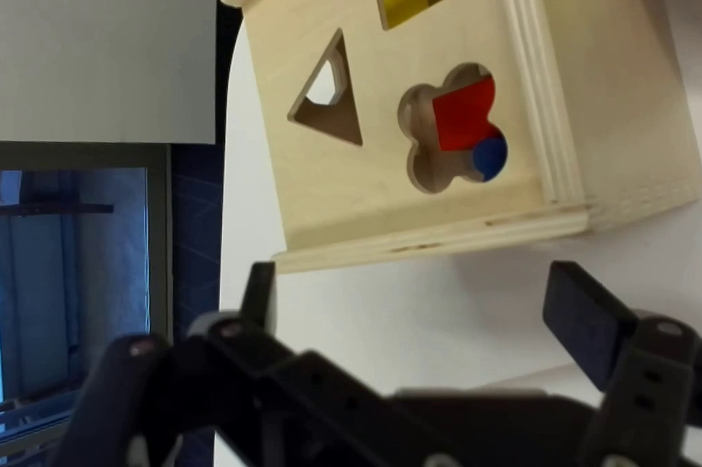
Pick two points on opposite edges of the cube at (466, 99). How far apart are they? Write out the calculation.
Actual size ≈ 18.1 cm
Opposite edges: (264, 124), (680, 73)
Apparent size = √((680 − 264)² + (124 − 73)²) = 419 px
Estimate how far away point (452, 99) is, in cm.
25.5
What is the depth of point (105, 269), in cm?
271.6
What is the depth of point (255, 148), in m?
0.460
